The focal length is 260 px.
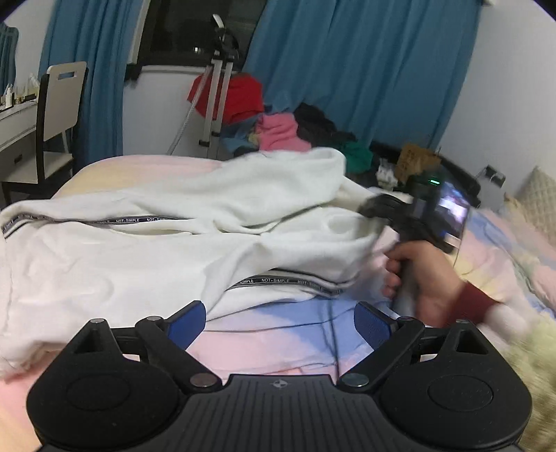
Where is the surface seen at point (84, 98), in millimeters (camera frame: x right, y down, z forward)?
(-1322, -980, 1167)

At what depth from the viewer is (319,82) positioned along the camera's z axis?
147.3 cm

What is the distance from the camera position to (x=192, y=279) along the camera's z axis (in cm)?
34.3

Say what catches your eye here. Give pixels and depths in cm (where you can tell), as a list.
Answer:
- chair (59, 115)
- pastel bed cover (271, 341): 30.9 cm
- white garment (181, 243): 37.4 cm
- tripod (219, 101)
- pillow (539, 202)

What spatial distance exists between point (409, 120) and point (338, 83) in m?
0.63

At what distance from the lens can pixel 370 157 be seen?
130.3 cm

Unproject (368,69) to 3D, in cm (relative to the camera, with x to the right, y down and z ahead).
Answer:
(60.3, -118.2, 138.8)

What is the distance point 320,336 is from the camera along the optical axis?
32.7cm

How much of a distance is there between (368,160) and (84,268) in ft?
4.44

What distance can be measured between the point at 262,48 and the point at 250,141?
62.8cm

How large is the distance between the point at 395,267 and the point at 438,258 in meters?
0.06

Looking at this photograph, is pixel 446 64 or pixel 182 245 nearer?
pixel 182 245

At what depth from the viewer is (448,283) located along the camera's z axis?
251 millimetres

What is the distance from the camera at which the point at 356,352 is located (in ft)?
1.02

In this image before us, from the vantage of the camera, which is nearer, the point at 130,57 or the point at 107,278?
the point at 107,278

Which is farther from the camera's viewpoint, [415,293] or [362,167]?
[362,167]

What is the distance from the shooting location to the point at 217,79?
96.6 cm

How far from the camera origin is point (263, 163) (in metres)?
0.45
